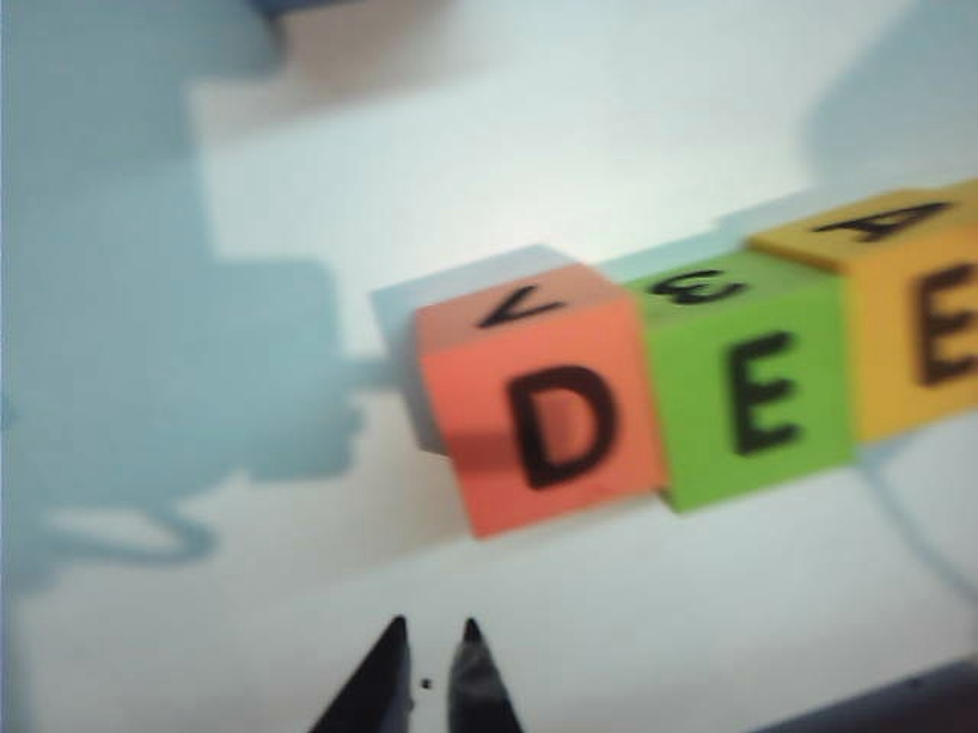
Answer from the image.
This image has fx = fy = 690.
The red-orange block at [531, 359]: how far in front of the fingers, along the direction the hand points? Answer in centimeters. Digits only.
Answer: 7.2
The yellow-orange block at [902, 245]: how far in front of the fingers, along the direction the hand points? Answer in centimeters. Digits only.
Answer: 8.9
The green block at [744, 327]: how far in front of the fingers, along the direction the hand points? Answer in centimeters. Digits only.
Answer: 8.1
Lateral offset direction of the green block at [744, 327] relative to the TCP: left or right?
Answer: right
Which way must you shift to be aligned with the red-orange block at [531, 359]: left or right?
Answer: right
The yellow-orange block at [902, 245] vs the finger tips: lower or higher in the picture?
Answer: higher
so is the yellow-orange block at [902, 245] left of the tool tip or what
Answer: no
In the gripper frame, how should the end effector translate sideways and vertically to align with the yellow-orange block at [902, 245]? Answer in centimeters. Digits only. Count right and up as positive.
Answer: [10.0, 2.7]
